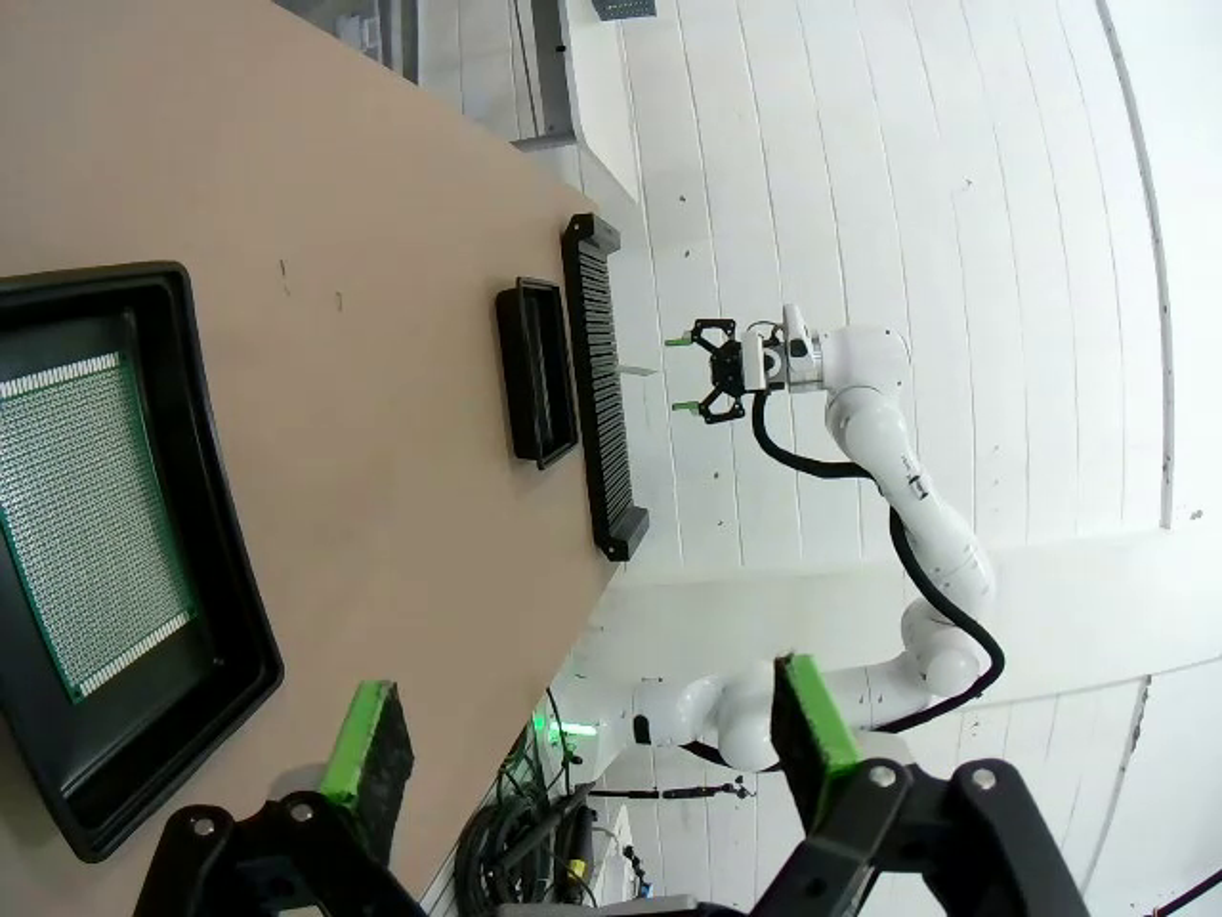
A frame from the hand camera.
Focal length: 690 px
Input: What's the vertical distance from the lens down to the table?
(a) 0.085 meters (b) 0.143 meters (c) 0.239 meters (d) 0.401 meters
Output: c
